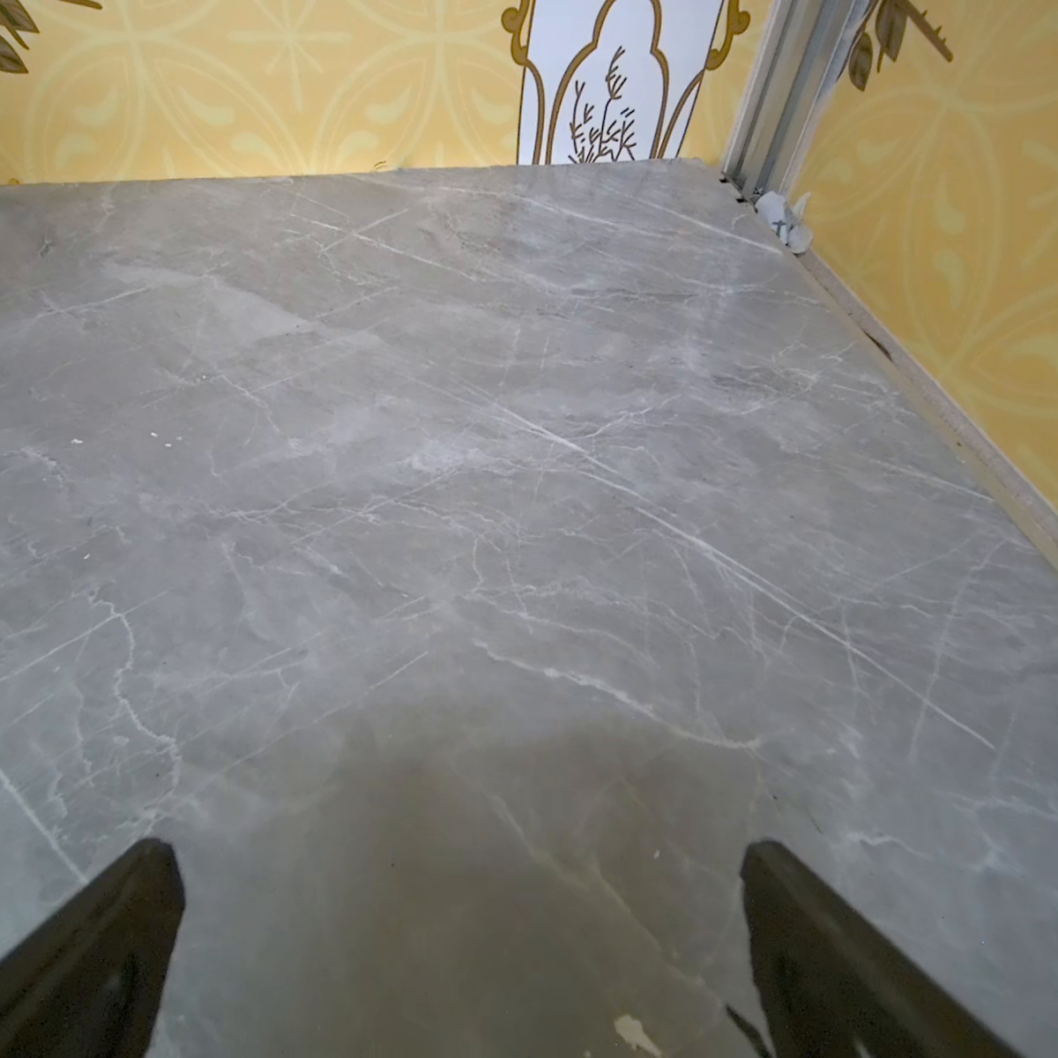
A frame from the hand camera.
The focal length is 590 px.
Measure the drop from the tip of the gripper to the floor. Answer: approx. 5.8 centimeters
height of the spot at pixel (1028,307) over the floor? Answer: approx. 1.7 centimeters
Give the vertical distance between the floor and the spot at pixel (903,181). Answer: approx. 2.7 centimeters
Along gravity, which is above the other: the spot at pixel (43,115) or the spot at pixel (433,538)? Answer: the spot at pixel (43,115)
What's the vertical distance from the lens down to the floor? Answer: approx. 16.4 centimeters
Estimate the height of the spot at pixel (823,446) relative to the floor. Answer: approx. 0.0 centimeters
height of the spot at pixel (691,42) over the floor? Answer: approx. 5.4 centimeters
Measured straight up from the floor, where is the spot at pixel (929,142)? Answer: approx. 4.7 centimeters
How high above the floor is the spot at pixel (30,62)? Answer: approx. 4.9 centimeters
